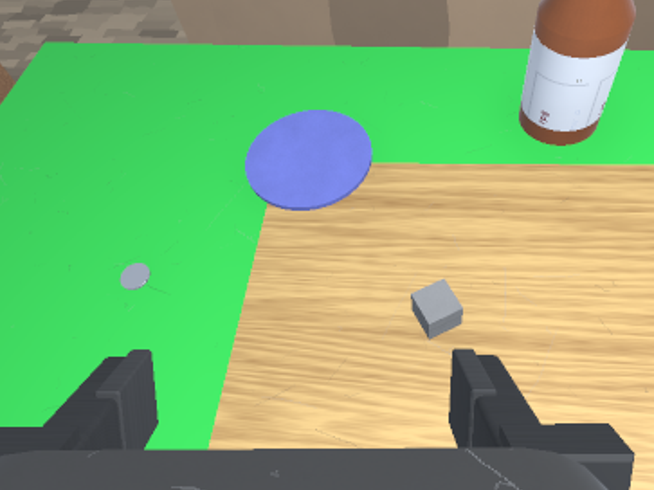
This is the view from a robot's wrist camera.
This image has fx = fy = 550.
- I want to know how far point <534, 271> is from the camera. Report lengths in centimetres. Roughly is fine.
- 34cm, roughly.
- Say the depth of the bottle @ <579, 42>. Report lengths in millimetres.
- Around 322mm.
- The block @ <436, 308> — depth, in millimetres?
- Somewhere near 315mm.
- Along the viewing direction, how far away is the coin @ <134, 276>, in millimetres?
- 389mm, roughly.
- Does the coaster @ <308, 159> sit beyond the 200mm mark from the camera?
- yes
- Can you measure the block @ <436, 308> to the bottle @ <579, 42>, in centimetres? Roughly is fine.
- Approximately 18cm.
